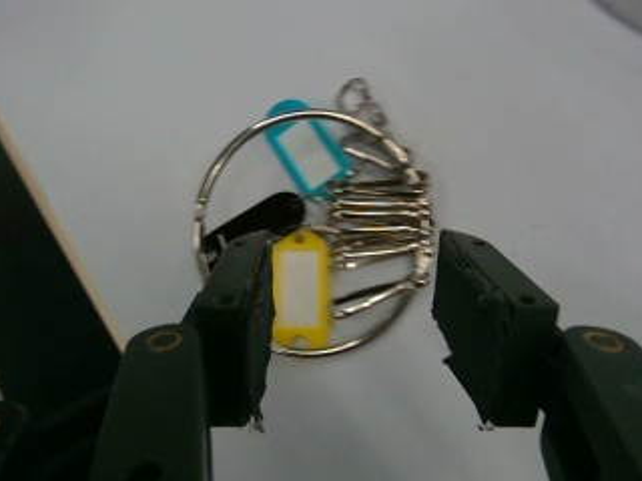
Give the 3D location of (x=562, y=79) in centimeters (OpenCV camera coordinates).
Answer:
(9.7, -6.5, 17.5)

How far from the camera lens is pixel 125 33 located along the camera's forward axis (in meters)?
0.207

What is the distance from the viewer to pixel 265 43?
7.71 inches

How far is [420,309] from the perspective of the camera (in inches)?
6.46

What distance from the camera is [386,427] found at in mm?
157

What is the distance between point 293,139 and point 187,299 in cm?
7.9

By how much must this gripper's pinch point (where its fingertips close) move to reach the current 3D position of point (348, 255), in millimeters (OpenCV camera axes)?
(2, -1, 53)

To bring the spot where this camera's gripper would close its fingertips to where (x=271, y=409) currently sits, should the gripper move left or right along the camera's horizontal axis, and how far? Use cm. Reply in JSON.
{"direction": "left", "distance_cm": 2.7}

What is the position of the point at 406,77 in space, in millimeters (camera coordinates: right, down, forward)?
(36, -69, 184)

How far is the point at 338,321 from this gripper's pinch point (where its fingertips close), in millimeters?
57

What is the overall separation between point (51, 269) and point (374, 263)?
0.739ft

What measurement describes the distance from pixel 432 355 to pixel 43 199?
180mm

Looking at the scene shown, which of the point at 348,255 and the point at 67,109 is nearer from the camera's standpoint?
the point at 348,255

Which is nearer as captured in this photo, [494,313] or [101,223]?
[494,313]

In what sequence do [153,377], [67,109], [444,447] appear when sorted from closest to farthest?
[153,377], [444,447], [67,109]

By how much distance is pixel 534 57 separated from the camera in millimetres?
178

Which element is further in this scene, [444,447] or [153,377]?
[444,447]

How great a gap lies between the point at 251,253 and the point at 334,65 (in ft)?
0.420

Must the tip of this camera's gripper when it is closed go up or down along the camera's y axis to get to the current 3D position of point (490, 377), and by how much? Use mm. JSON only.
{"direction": "down", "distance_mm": 17}

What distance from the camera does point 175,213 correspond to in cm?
18.4

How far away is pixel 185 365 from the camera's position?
0.204 feet

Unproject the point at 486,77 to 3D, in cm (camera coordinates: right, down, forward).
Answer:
(6.8, -6.7, 17.9)

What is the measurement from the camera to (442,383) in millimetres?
158

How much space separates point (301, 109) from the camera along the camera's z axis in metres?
0.183

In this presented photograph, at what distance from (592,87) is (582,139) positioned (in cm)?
2.3

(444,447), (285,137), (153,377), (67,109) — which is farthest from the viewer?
(67,109)

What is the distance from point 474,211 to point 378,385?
7.6 centimetres
